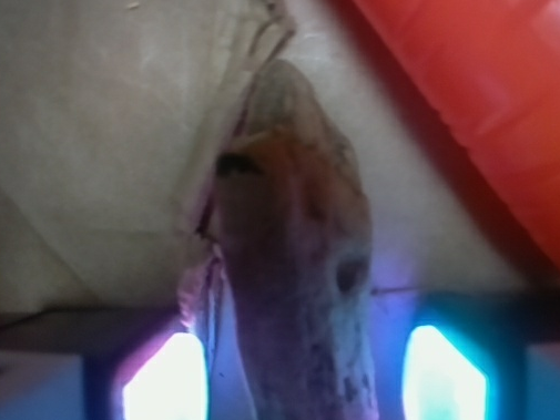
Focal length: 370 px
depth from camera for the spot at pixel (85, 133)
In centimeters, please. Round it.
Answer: 6 cm
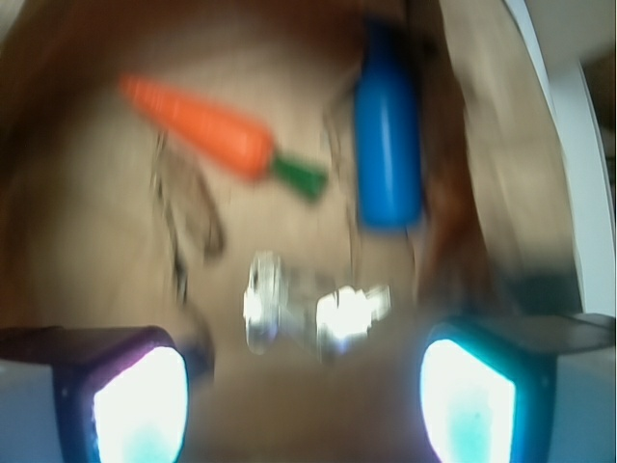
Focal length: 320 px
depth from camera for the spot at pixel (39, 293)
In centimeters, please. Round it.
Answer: 19 cm
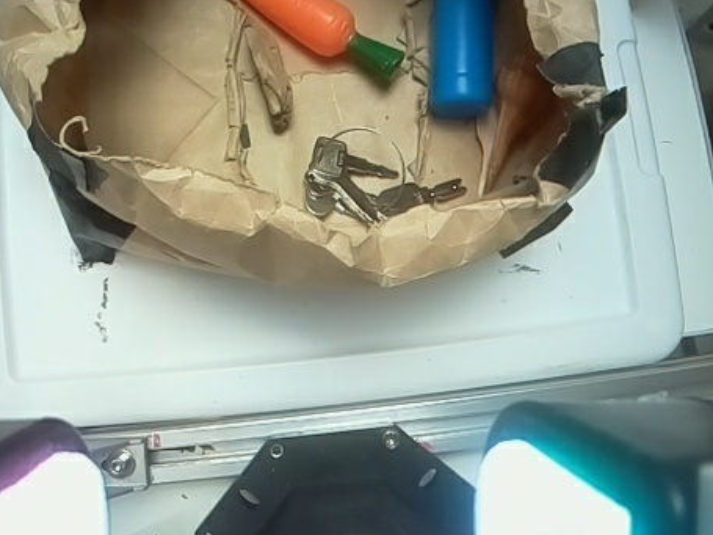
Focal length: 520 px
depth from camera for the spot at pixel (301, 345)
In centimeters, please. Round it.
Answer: 28 cm
